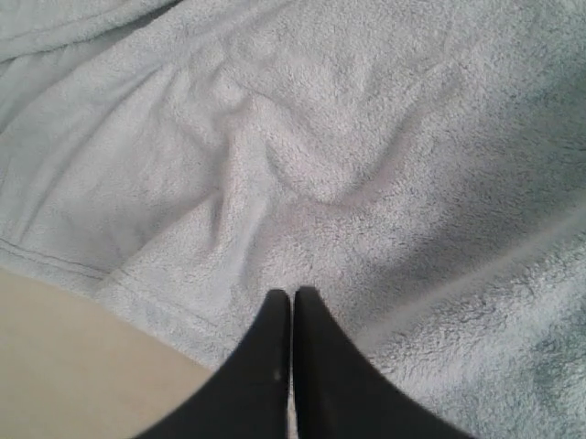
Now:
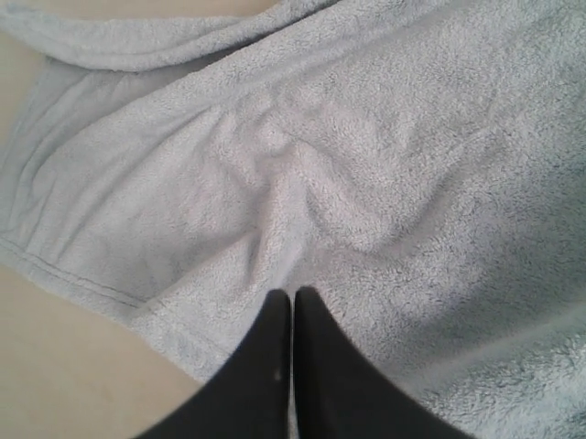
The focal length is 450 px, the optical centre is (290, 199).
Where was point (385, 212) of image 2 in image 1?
[346, 161]
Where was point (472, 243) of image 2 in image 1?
[433, 183]
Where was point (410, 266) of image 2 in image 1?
[372, 212]
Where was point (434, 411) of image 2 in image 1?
[402, 353]
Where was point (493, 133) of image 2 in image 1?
[449, 67]
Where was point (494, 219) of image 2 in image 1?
[454, 157]
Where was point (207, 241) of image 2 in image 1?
[170, 207]
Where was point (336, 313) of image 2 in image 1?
[303, 266]
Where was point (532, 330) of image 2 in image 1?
[493, 264]
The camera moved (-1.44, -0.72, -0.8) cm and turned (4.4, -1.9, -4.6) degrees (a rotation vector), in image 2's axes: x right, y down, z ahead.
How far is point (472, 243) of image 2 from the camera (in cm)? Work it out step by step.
Match in image 1: (433, 183)
Lens distortion: small
Corrected for the turn = (433, 183) rotated by (-4.4, 1.9, 4.6) degrees = (449, 230)
Disparity in x = 449 − 472 = -23 px
Pixels from centre = 449 − 290 = 159 px
Depth = (focal length × move right − pixels from centre × move ahead) ÷ disparity = (450 × (-1.44) − 159 × (-0.8)) ÷ (-23) = (-648 − (-127.2)) ÷ (-23) = -520.8 ÷ (-23) = 22.6 cm
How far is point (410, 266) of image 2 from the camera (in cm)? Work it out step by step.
Match in image 1: (372, 212)
Lens distortion: small
Corrected for the turn = (372, 212) rotated by (-4.4, 1.9, 4.6) degrees = (385, 254)
Disparity in x = 385 − 410 = -25 px
Pixels from centre = 385 − 290 = 95 px
Depth = (focal length × move right − pixels from centre × move ahead) ÷ disparity = (450 × (-1.44) − 95 × (-0.8)) ÷ (-25) = (-648 − (-76)) ÷ (-25) = -572 ÷ (-25) = 22.9 cm
